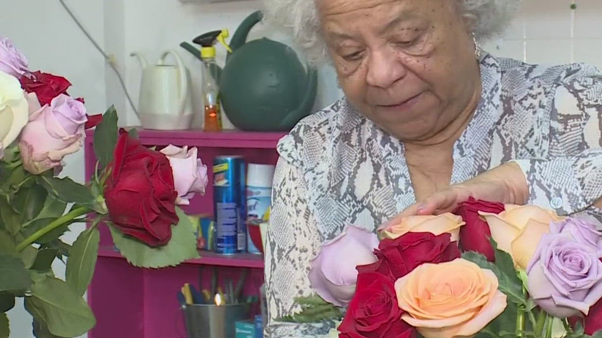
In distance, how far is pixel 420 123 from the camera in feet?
4.30

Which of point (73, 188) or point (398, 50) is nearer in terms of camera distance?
point (73, 188)

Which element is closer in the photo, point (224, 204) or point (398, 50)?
point (398, 50)

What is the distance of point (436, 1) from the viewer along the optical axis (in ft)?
4.14

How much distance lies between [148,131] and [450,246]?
2.15 m

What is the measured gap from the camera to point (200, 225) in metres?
2.88

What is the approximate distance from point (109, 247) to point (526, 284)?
89.5 inches

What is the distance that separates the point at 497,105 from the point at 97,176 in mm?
641

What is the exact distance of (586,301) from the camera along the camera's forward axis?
0.75 meters

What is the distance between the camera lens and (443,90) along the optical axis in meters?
1.28

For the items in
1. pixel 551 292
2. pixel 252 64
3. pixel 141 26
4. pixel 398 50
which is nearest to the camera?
pixel 551 292

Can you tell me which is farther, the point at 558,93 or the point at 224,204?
the point at 224,204

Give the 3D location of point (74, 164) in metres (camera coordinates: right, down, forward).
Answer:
(-0.71, -0.01, 3.11)

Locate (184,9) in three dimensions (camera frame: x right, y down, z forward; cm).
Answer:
(-37, -51, 317)

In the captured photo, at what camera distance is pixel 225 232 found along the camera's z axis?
9.19ft

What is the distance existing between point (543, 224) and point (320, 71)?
2166 mm

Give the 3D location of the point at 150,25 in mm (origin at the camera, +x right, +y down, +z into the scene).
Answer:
(-486, -465, 3211)

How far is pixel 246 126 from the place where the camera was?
278 centimetres

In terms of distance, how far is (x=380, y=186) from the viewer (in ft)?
4.46

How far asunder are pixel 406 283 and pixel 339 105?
706 millimetres

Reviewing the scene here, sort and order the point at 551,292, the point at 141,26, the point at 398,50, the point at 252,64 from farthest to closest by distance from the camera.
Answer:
the point at 141,26, the point at 252,64, the point at 398,50, the point at 551,292

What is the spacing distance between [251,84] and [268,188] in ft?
0.98

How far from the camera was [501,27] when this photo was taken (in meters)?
1.37
